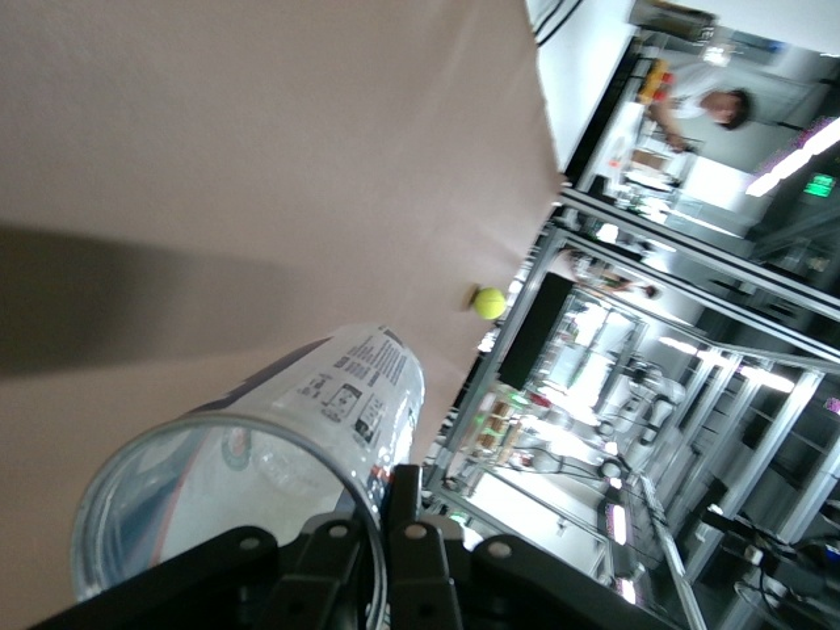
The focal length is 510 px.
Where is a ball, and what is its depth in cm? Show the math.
Pixel: (488, 302)
Edge pixels: (473, 303), (505, 303)
Apparent span = 505 - 473 = 32 px
Actual span: about 7.0 cm
Distance = focal length * actual span / apparent span = 510 * 7.0 / 32 = 111.6 cm
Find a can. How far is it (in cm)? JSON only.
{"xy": [305, 442], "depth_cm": 12.4}
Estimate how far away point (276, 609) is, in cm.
8.5
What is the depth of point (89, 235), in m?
0.247
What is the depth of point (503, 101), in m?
0.689
